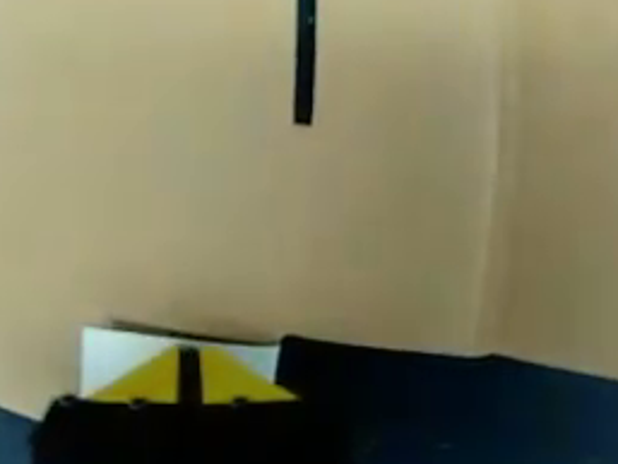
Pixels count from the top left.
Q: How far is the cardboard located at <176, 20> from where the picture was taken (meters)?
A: Roughly 0.104 meters.
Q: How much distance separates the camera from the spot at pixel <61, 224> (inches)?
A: Roughly 4.3 inches.
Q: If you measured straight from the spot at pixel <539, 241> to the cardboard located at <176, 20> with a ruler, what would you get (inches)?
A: Roughly 3.7 inches.
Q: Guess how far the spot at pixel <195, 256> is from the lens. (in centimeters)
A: Roughly 10.8 centimeters.
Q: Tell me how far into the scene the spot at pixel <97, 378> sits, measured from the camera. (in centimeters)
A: Roughly 10.9 centimeters.
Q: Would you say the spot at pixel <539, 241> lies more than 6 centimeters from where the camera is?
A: Yep.
